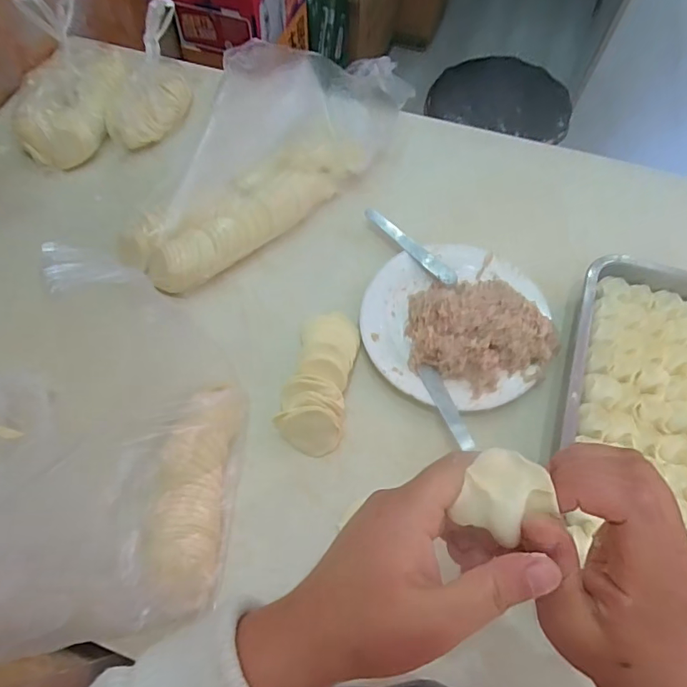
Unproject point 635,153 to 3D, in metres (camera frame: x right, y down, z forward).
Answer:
(0.935, -0.606, 1.549)

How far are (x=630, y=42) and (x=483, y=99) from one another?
2.242ft

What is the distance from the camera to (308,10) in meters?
1.24

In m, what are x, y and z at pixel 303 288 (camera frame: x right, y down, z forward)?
(-0.054, -0.071, 0.616)

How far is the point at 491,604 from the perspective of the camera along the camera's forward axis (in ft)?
0.61

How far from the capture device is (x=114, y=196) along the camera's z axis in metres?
0.70

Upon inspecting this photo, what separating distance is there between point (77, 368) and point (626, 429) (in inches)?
23.65

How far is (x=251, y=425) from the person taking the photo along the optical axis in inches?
20.12

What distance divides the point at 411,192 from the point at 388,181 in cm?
3.7

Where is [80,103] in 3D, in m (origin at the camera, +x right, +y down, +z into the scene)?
(-0.397, -0.361, 0.713)

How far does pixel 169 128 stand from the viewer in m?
0.72

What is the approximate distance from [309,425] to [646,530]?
349 mm

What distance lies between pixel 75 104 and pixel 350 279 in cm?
49.7

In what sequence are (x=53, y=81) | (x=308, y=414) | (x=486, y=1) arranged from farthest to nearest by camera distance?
(x=486, y=1) > (x=53, y=81) > (x=308, y=414)

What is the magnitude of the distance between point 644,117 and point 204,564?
1733mm

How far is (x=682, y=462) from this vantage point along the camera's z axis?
0.48m

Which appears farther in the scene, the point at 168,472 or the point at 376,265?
the point at 376,265

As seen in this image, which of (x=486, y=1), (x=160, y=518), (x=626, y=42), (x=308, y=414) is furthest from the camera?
(x=486, y=1)

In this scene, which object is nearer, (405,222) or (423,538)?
(423,538)

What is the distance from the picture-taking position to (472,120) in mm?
1034

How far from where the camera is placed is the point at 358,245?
64.3 centimetres

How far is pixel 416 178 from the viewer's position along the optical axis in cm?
70.4
